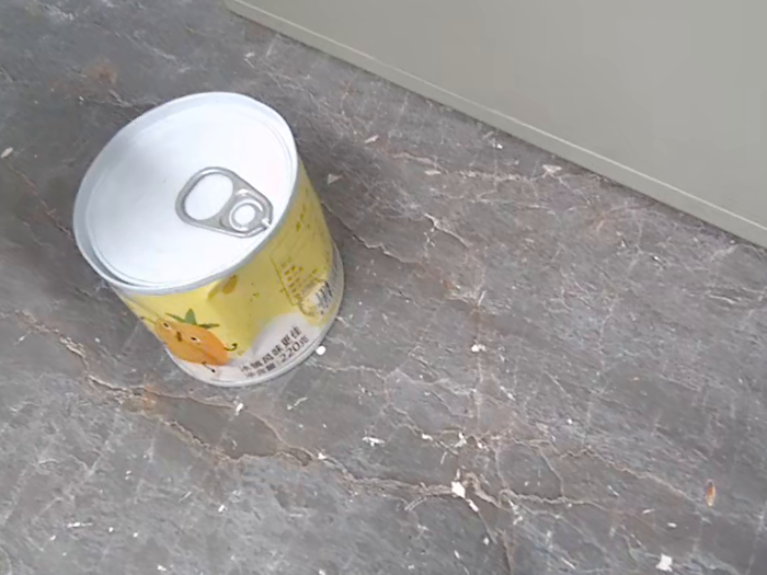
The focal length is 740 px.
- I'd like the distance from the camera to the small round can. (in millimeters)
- Depth: 228 millimeters.
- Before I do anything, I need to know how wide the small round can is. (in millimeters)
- Close to 69 millimeters.
